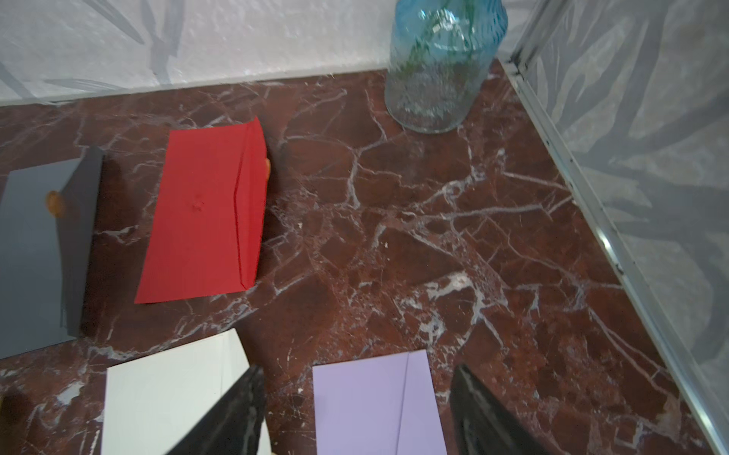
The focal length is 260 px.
(1) if the hand moves 3.5 centimeters straight ahead, does it still fall short of the lilac envelope at pixel (376, 408)
Write 1 for yes and 0 for no.
Solution: 1
(2) Please report the distance between the fingertips and the white envelope at pixel (163, 389).
Solution: 24.4 centimeters
(3) In the gripper frame, what's the up/down move from the current aim to the lilac envelope at pixel (376, 408)?
Solution: 15.2 centimeters down
(4) How much lateral travel brings the tool tip in line with the lilac envelope at pixel (376, 408)?
Solution: 1.7 centimeters to the right
